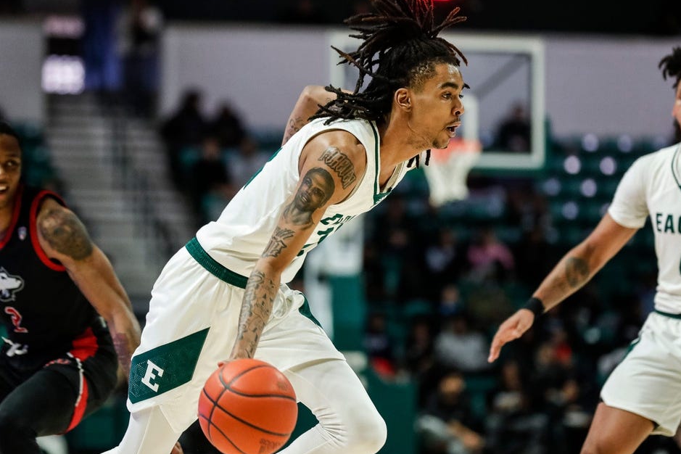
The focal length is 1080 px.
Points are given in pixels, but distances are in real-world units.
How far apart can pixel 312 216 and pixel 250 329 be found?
498mm

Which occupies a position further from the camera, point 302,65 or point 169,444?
point 302,65

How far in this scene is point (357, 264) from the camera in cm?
1292

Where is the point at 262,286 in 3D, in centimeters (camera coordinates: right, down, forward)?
(-29, 22, 404)

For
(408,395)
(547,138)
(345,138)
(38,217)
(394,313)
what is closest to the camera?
(345,138)

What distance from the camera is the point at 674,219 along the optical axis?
5.54 m

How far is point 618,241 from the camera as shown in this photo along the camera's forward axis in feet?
19.1

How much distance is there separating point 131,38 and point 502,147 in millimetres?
5993

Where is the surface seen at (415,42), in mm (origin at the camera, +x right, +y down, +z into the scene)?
(321, -792, 4622)

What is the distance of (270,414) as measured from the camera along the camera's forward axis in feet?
12.7

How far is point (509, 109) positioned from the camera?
47.0ft

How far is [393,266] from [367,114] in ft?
32.0

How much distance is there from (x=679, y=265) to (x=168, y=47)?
1213 centimetres

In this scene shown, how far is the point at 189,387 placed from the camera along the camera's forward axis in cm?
450

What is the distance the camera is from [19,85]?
15921 millimetres

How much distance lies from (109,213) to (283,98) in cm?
348

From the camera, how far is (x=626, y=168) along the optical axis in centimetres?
1673

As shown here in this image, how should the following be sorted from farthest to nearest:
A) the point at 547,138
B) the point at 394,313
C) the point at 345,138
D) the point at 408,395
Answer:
the point at 547,138
the point at 394,313
the point at 408,395
the point at 345,138

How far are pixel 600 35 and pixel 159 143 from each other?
28.1 feet

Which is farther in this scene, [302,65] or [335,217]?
[302,65]

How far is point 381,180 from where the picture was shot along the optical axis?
15.1 ft

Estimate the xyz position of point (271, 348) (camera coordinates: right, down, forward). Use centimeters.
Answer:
(-29, 51, 452)
